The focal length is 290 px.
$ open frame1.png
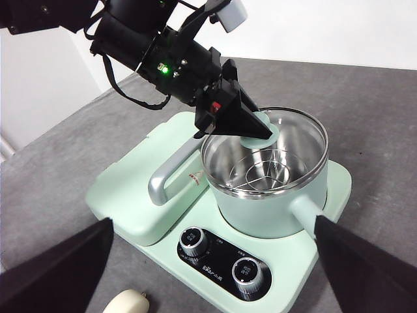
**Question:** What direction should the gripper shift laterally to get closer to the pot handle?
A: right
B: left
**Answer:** A

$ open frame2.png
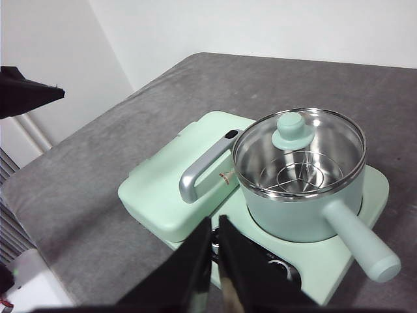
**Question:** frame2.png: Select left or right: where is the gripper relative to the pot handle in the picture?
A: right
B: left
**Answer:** B

